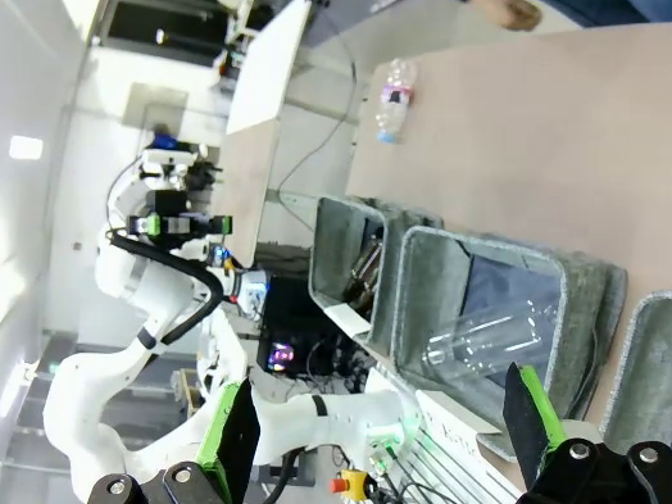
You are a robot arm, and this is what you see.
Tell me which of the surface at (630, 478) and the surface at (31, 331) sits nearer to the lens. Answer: the surface at (630, 478)
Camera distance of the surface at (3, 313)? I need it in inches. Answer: around 119.4 inches
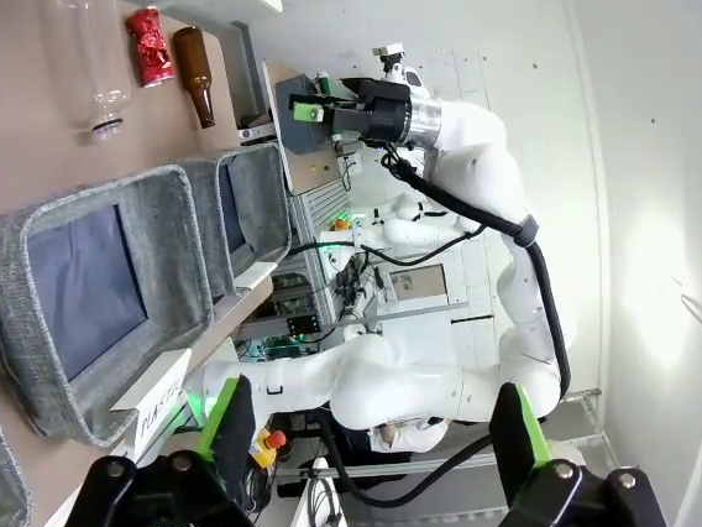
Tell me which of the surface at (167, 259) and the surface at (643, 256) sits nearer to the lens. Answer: the surface at (167, 259)
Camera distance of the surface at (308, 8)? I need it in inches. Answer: around 118.1 inches
